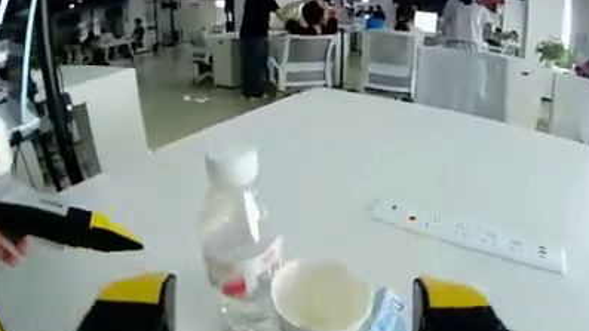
### Measure the cap at column 235, row 165 to the bottle at column 241, row 242, straight line.
52 mm

### Measured side to side, is the cap at column 235, row 165 larger than 20 mm?
yes

### Report the depth value at the bottle.
192 mm

### Camera-wise, the cap at column 235, row 165 or the white power strip, which is closer?
the cap

